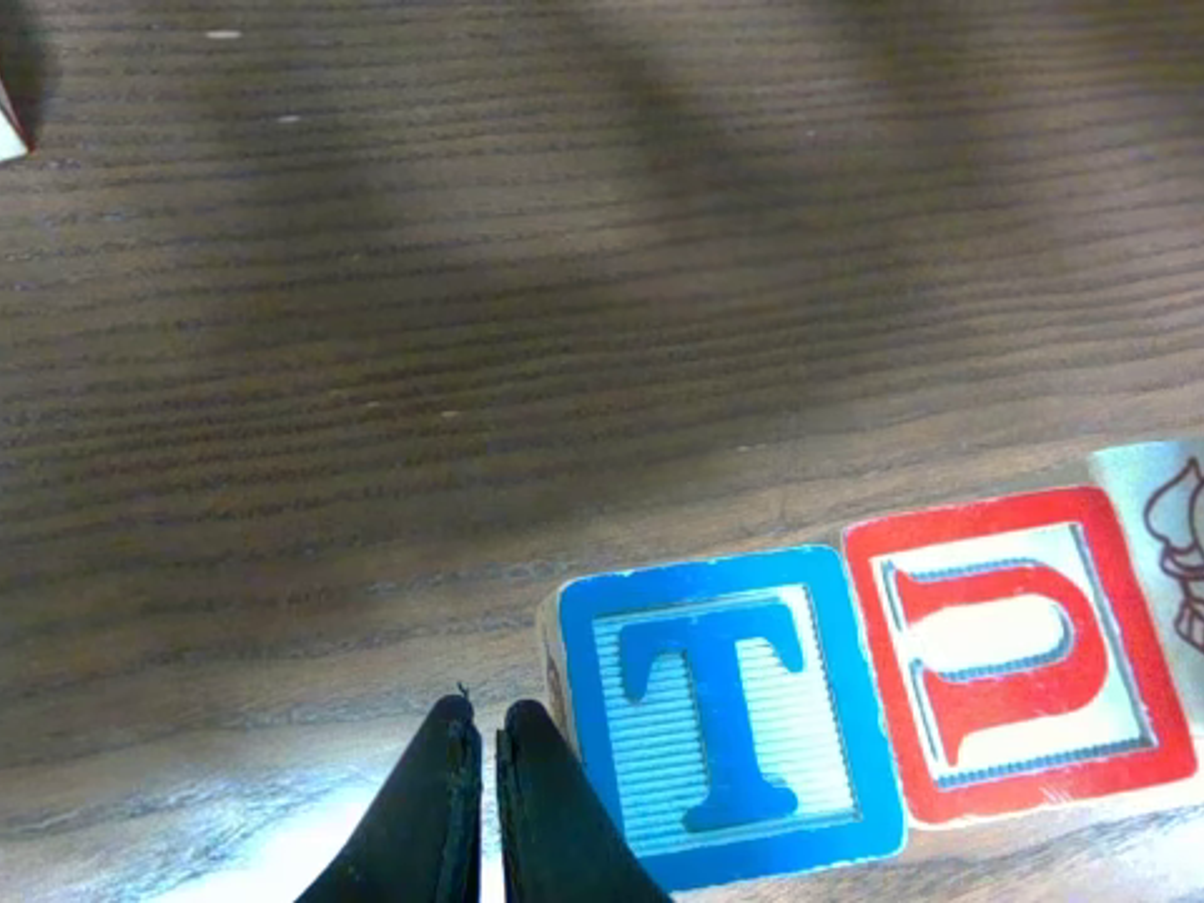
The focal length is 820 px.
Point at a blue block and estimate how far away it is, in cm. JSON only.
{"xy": [706, 655], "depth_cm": 8.0}
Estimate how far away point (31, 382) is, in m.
0.127
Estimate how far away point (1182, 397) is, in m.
0.194
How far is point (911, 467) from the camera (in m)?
0.171
